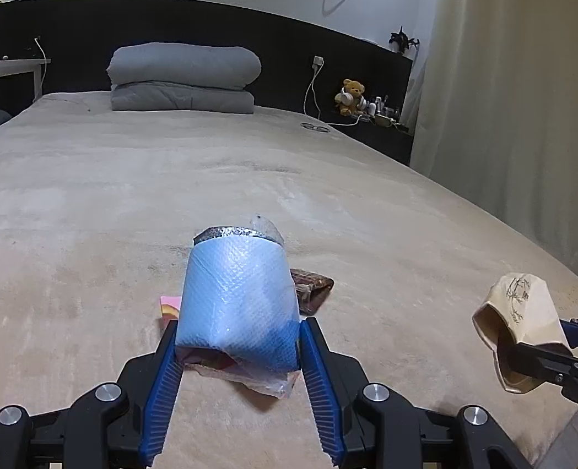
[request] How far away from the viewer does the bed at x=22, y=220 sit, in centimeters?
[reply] 33.4 centimeters
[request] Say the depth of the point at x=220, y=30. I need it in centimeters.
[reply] 164.1 centimeters
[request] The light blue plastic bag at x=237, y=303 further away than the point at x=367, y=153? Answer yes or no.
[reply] No
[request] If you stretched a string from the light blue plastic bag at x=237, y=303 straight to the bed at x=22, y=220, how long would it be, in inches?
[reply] 15.6 inches
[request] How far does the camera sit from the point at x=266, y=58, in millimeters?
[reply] 1817 millimeters
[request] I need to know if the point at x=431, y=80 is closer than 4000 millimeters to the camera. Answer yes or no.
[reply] Yes
